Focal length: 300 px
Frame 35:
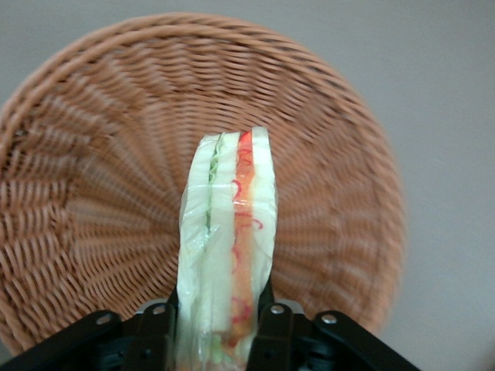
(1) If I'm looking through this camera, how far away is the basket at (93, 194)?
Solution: ~241 mm
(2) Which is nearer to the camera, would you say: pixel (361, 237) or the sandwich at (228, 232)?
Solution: The sandwich at (228, 232)
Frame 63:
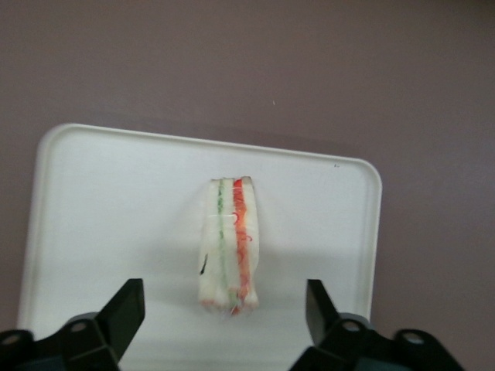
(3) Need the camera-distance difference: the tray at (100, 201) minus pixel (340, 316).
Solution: ~207 mm
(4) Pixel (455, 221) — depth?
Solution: ~392 mm
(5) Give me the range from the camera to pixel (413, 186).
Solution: ~384 mm
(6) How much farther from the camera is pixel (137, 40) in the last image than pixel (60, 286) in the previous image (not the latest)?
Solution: 103 mm
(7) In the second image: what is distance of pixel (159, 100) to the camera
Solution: ~338 mm
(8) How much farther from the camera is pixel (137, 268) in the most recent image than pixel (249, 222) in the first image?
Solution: 190 mm
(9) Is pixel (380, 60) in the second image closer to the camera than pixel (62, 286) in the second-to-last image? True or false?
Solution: False
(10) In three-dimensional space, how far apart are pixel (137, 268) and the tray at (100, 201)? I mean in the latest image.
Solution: ~84 mm
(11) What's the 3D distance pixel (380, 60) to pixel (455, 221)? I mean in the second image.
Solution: ~231 mm
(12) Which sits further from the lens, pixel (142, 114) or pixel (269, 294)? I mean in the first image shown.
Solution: Pixel (142, 114)
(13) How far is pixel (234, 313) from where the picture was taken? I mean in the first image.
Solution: ~125 mm
